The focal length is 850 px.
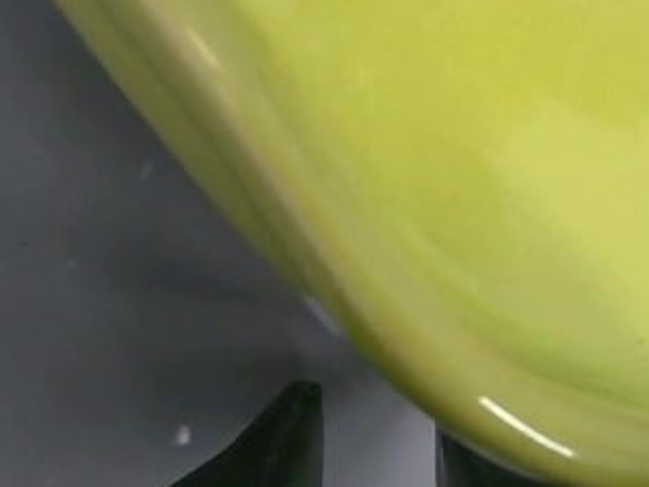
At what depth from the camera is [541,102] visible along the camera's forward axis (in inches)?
5.65

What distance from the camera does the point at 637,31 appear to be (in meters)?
0.149

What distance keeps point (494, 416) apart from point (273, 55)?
0.205 ft

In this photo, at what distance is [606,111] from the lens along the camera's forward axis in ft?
0.484

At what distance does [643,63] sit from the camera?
0.150m

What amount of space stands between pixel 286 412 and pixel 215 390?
2.3 centimetres

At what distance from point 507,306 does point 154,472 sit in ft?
0.216

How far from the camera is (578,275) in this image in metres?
0.146

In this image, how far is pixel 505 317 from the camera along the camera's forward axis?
0.467 feet

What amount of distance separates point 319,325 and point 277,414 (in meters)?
0.027

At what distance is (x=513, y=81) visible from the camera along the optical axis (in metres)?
0.142

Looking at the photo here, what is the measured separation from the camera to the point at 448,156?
0.454 ft

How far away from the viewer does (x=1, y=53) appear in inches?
5.00

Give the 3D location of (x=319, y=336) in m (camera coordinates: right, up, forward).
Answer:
(-0.001, -0.016, 0.147)

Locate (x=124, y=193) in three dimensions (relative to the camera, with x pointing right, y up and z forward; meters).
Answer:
(-0.031, 0.008, 0.134)

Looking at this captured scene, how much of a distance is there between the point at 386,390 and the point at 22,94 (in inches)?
3.07

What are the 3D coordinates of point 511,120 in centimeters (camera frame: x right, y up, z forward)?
(3.2, 2.1, 14.2)
